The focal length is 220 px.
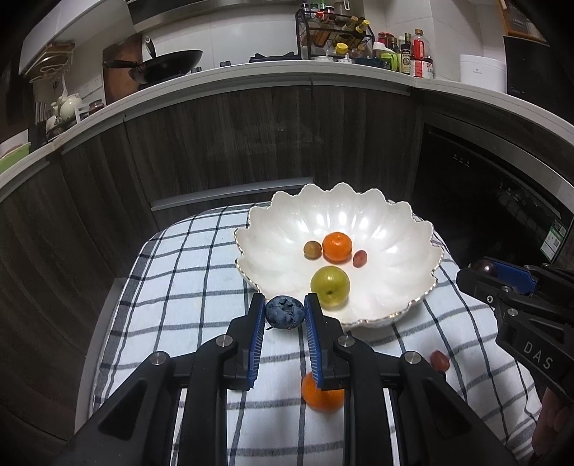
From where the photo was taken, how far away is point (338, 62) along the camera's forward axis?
457 millimetres

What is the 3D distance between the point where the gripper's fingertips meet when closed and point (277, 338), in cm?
13.6

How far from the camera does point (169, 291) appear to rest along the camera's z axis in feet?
0.984

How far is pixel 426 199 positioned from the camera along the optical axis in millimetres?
676

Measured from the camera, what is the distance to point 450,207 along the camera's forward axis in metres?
0.559

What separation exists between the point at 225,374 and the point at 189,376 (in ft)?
0.040

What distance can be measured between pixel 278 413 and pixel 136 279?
306mm

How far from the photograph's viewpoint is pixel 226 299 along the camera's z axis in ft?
0.950

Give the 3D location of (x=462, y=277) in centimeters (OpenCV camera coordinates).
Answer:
(12.9, 2.5, 11.9)

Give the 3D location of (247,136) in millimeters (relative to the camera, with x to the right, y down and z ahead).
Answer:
(-109, -322, 602)

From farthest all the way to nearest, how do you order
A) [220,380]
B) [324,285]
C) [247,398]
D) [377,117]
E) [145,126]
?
[377,117] > [145,126] > [324,285] > [247,398] > [220,380]

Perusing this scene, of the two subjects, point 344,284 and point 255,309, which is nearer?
point 255,309

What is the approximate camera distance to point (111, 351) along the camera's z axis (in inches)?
8.17

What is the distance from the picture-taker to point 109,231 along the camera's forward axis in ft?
2.318

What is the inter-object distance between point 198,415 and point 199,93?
0.689 metres

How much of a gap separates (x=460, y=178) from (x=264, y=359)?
687mm

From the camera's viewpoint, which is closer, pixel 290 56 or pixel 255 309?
pixel 255 309

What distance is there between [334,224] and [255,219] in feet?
0.473

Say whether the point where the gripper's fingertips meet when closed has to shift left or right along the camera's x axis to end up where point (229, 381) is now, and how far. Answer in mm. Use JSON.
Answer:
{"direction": "left", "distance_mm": 17}

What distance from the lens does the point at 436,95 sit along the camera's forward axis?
0.455 metres

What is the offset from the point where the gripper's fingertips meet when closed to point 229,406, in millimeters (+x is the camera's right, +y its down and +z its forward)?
(-55, 132, 46)

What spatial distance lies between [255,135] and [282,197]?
1.121 feet

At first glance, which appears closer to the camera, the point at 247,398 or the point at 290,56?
the point at 247,398

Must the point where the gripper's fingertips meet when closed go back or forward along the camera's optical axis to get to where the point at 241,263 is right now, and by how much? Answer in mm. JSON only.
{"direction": "forward", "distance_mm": 125}

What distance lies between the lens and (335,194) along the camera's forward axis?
39.0 cm

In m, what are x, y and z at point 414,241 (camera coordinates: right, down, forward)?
(0.200, -0.004, 0.297)

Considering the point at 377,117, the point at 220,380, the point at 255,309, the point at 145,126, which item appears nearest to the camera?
the point at 220,380
